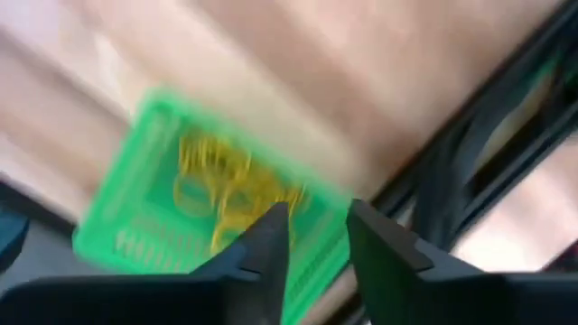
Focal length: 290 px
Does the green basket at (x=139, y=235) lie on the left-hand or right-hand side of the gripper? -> left
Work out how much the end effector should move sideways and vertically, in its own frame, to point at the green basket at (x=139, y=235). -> 11.9 cm to the left, 6.4 cm down
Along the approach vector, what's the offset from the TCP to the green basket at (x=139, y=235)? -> 7.8 cm
